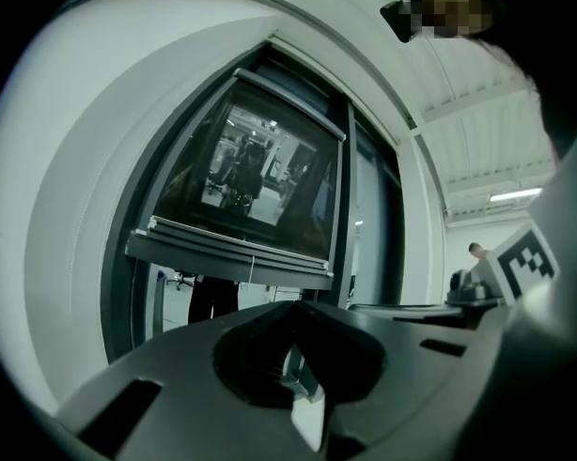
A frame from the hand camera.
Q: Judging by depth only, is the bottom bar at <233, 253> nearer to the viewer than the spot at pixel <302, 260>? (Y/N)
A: Y
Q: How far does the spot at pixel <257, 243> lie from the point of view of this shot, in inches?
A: I'd say 18.2in.
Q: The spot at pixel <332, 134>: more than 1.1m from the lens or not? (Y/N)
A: N
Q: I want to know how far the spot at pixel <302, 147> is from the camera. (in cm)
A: Roughly 60.1cm.
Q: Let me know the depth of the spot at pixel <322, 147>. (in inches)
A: That's 26.2in.
